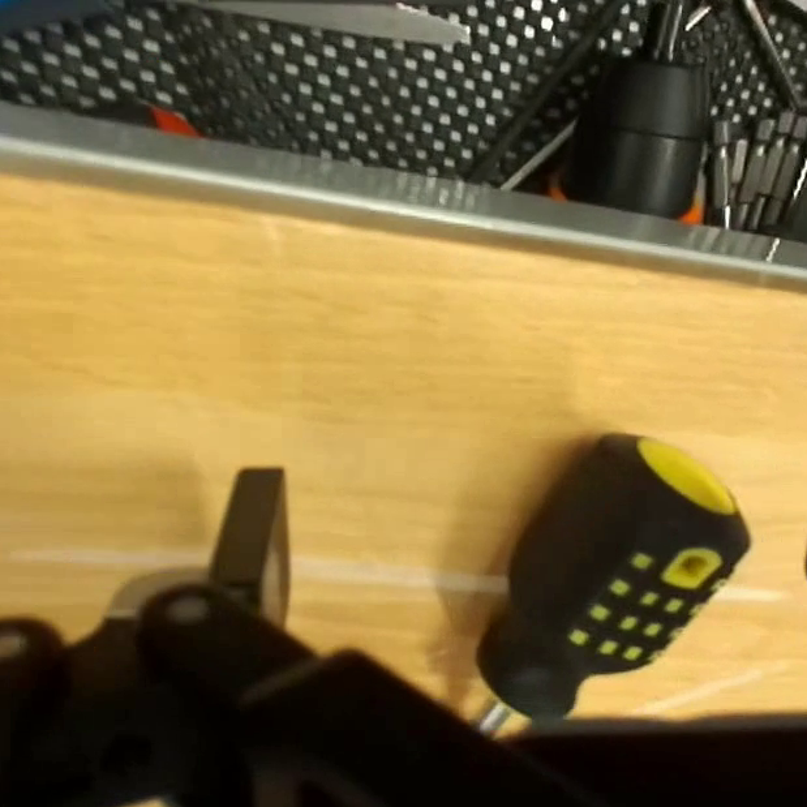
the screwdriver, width My estimate is 1.5in.
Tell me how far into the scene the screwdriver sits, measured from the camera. Looks like 7.3in.
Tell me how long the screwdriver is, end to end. I make the screwdriver about 2.6in.
